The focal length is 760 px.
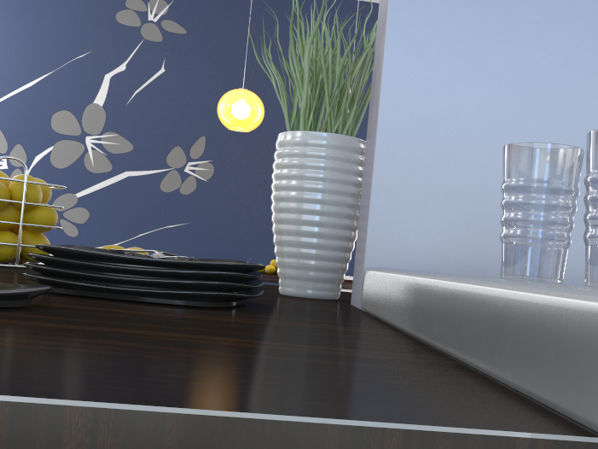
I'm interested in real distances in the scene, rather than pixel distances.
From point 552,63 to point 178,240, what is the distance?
648 centimetres

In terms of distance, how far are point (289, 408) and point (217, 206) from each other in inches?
280

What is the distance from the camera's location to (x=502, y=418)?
30 centimetres

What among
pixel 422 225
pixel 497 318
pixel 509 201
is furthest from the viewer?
pixel 422 225

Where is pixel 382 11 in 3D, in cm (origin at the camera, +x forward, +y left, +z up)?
(105, -12, 29)

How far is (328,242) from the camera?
1118 millimetres

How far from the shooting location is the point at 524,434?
0.89 ft

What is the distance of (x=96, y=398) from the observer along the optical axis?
0.27 m

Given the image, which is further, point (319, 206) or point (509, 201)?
point (319, 206)

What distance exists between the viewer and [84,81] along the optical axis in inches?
288

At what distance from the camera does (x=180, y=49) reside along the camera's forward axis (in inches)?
291

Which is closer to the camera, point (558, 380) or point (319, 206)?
point (558, 380)

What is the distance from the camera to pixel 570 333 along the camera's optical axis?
1.03ft

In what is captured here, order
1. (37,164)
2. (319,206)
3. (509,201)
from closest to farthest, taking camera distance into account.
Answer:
(509,201), (319,206), (37,164)

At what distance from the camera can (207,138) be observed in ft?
24.1

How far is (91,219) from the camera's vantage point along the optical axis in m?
7.28

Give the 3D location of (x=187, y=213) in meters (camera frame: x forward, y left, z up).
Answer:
(7.32, 1.06, 0.10)

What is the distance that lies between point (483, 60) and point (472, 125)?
89 millimetres

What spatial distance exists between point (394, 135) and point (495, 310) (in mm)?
594

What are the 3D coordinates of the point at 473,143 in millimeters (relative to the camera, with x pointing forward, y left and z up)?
(992, -230, 107)

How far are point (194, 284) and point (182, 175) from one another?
22.0 feet

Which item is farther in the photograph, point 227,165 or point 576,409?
point 227,165

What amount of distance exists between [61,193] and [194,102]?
4.94 ft
